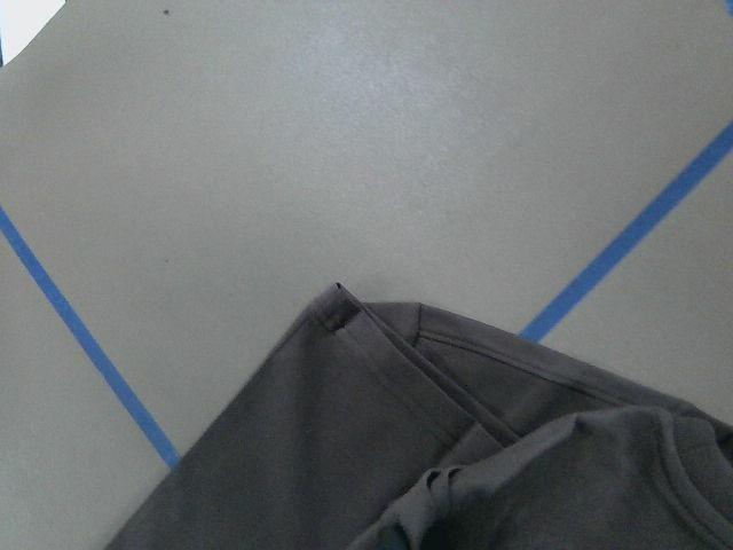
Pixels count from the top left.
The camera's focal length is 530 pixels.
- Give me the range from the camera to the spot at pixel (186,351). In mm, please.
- 319 millimeters
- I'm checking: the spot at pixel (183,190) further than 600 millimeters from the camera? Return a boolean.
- False
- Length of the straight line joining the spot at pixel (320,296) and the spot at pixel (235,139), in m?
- 0.119 meters
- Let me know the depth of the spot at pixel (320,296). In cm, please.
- 30.4 centimeters
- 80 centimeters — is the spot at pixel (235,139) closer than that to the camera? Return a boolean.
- True
